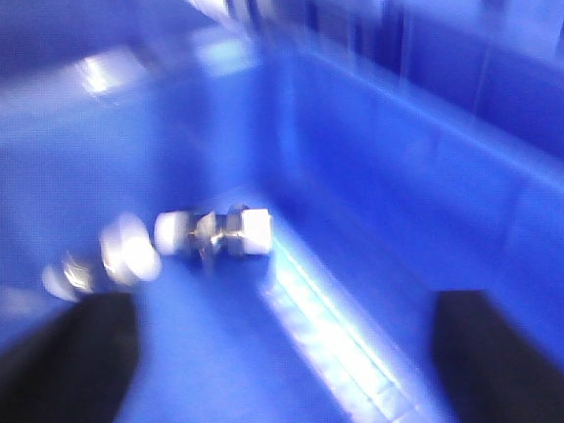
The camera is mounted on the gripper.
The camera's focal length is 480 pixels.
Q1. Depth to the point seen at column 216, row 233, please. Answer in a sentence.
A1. It's roughly 44.1 cm from the lens.

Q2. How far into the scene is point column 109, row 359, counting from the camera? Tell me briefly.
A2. Maybe 9.7 cm.

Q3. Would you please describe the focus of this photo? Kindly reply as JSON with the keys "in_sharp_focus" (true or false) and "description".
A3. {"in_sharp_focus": false, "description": "The photo is blurry overall, with soft edges and little fine detail."}

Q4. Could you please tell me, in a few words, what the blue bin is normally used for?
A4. Holding and storing items.

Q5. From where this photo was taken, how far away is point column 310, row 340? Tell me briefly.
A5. 38.0 cm, roughly.

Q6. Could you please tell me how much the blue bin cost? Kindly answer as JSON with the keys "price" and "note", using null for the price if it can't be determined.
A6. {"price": null, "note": "I'm sorry, but the price can't be determined from the photo."}

